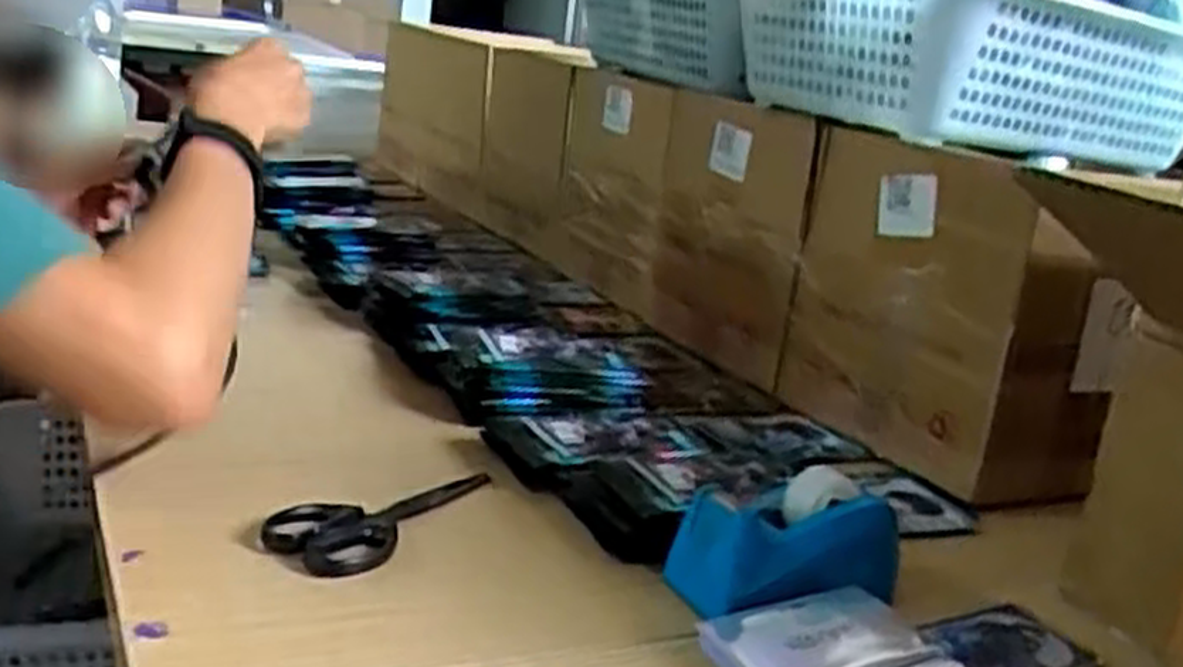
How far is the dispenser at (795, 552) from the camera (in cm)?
56.0
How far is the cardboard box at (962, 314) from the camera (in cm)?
79.7
